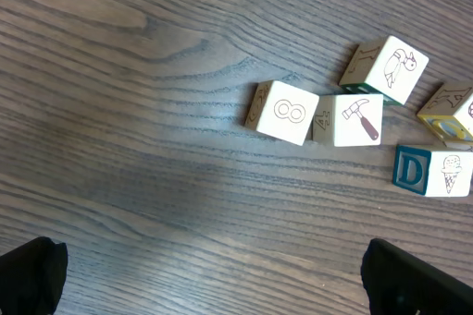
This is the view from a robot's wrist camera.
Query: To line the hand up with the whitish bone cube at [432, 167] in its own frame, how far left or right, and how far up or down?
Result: right 146 mm / down 21 mm
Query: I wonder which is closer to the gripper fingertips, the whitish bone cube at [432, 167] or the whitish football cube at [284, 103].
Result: the whitish football cube
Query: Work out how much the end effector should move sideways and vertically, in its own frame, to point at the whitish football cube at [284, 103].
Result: right 48 mm / up 20 mm
